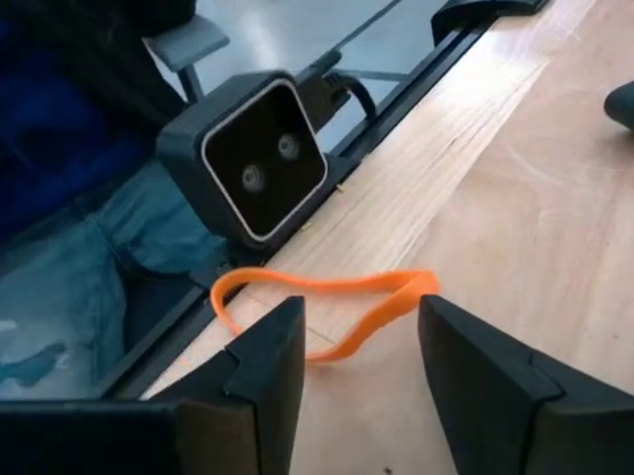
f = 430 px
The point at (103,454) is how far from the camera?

about 1.4 inches

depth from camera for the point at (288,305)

about 3.9 inches

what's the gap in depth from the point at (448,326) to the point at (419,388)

about 1.6 inches

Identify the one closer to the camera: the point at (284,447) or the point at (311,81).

the point at (284,447)

